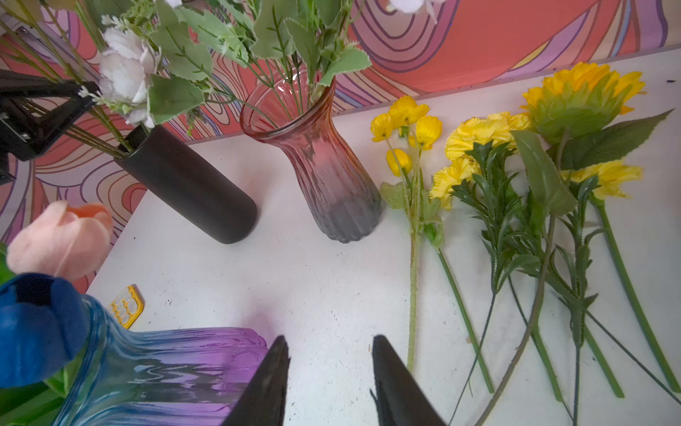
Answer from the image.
Is the robot's tool lined up with the purple vase at (341,194), allowing 5 centimeters of error? Write 1 for yes and 0 for no. Answer: 1
What's the approach-axis offset to the purple vase at (341,194) from the fingertips? Reply in plain English. Answer: The gripper's remaining advance to be level with the purple vase at (341,194) is 21.3 centimeters.
Checking alignment with the black vase at (173,172): does the arm go left or right? Reply in plain English. Answer: The black vase at (173,172) lies to the gripper's left.
